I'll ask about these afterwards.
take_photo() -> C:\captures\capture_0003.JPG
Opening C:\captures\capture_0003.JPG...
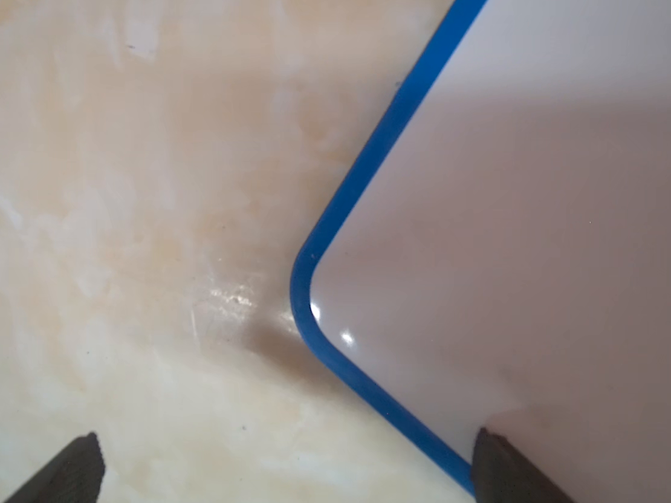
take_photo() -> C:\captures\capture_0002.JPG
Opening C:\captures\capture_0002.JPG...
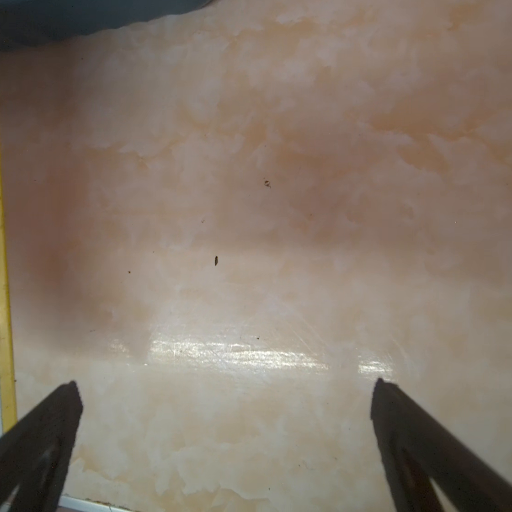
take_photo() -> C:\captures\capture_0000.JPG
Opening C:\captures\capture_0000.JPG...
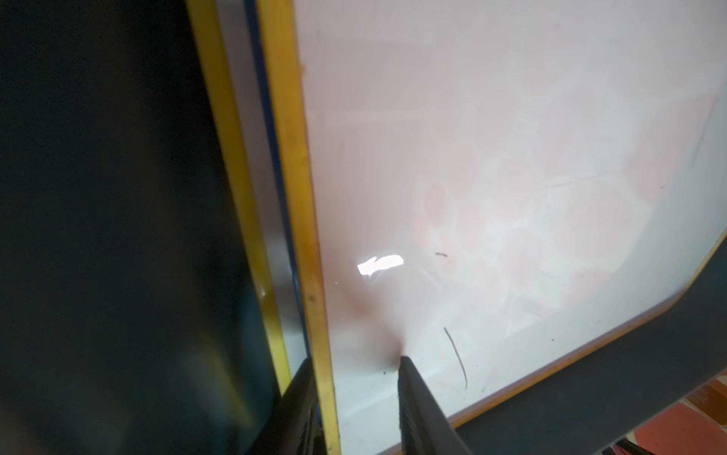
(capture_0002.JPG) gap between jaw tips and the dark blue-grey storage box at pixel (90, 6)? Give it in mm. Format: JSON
{"value_mm": 220}
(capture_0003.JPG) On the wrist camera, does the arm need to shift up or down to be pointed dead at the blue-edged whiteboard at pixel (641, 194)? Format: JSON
{"value": "up"}
